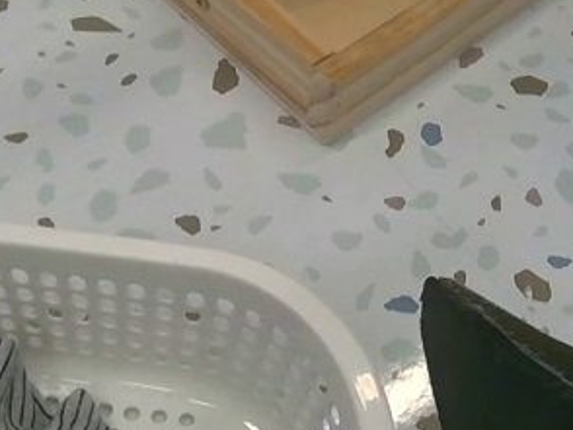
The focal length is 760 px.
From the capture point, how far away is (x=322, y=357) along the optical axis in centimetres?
26.6

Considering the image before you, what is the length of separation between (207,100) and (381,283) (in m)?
0.144

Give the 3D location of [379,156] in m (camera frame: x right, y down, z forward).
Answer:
(0.049, -0.032, 0.412)

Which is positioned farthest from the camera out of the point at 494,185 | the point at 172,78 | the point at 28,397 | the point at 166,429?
the point at 172,78

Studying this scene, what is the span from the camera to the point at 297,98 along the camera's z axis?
1.338ft

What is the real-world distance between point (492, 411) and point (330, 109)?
29.1 centimetres

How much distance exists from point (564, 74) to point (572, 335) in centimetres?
16.5

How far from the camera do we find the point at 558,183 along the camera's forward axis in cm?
40.8

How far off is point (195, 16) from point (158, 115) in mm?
73

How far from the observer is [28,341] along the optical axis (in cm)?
32.4

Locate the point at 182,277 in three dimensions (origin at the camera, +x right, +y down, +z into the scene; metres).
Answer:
(-0.039, 0.023, 0.280)

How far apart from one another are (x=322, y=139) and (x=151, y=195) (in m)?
0.097

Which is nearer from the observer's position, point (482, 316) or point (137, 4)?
point (482, 316)

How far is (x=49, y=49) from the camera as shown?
1.451 ft

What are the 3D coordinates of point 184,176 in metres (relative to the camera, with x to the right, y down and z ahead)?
(-0.055, -0.021, 0.400)

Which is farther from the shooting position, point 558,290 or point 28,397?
point 558,290

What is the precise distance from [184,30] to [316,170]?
12.8 cm

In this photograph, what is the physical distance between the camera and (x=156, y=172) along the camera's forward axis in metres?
0.401

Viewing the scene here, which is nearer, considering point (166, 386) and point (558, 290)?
point (166, 386)

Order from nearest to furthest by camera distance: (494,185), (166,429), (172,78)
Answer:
(166,429)
(494,185)
(172,78)

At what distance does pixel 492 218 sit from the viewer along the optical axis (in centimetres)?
39.5

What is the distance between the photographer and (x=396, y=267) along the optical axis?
0.378 meters

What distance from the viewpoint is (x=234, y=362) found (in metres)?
0.312
